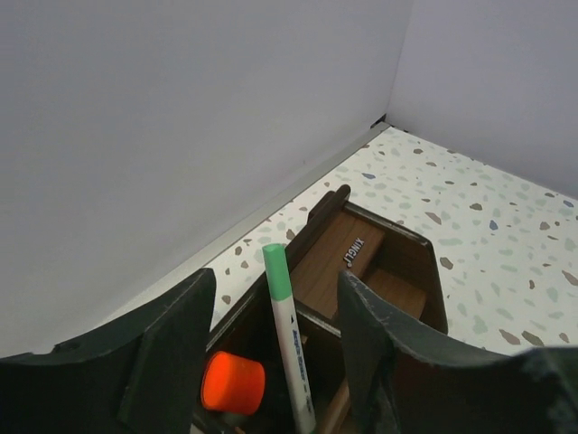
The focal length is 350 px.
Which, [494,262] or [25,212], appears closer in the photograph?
[25,212]

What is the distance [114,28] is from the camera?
0.801 feet

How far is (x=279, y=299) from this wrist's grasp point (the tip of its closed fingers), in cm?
4.8

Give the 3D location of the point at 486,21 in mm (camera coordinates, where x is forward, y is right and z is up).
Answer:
(531, 292, 302)

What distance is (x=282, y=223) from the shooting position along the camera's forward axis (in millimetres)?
453

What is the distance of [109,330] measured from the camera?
0.275ft

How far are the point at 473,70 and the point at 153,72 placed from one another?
519 mm

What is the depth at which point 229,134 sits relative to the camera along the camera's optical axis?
0.39 m

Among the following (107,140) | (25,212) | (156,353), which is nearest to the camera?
(156,353)

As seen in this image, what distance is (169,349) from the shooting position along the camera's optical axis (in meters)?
0.09

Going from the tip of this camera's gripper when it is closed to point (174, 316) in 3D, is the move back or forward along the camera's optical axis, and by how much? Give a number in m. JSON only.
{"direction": "back", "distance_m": 0.052}

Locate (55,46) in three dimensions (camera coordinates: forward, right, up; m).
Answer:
(0.222, -0.152, 0.110)

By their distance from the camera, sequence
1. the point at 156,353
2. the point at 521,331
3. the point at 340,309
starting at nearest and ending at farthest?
the point at 156,353, the point at 340,309, the point at 521,331

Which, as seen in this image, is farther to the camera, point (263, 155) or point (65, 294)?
point (263, 155)

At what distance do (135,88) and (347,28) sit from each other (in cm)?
31.7

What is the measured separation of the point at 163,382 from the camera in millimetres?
88

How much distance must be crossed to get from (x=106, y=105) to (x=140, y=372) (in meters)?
0.25

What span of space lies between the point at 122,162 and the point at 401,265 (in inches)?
9.76

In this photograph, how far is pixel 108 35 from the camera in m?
0.24

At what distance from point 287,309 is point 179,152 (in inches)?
8.61

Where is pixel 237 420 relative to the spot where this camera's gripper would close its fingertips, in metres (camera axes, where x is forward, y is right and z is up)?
(0.033, -0.022, -0.080)

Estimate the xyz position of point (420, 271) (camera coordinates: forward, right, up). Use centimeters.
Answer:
(27.1, 9.7, -4.0)

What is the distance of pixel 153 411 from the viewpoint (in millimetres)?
82

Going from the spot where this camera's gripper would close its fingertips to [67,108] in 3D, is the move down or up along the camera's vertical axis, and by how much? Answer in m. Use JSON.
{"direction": "up", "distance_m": 0.103}

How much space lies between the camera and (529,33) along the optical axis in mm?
505

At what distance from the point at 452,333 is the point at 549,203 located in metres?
0.30

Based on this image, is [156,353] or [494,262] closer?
[156,353]
